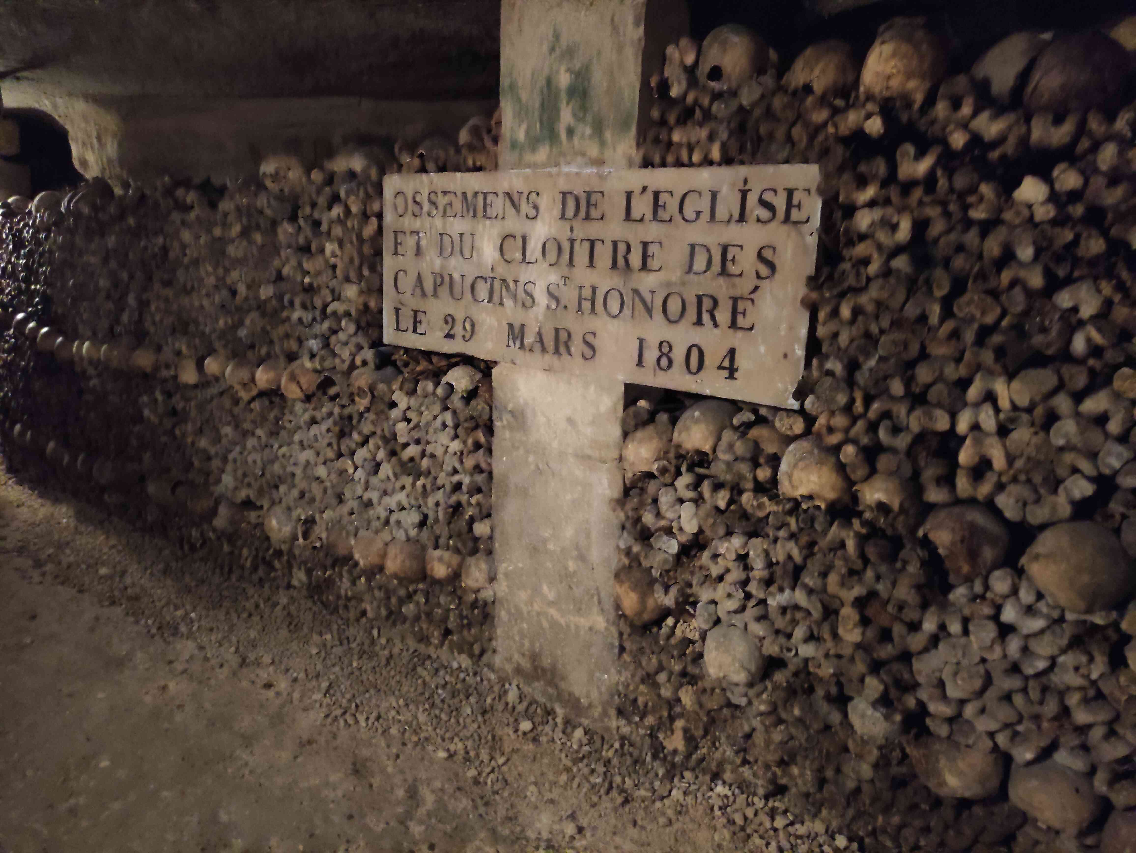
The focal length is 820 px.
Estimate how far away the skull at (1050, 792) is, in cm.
135.2
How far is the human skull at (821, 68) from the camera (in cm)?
157.3
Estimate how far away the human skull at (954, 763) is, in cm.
145.0
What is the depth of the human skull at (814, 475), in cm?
158.3
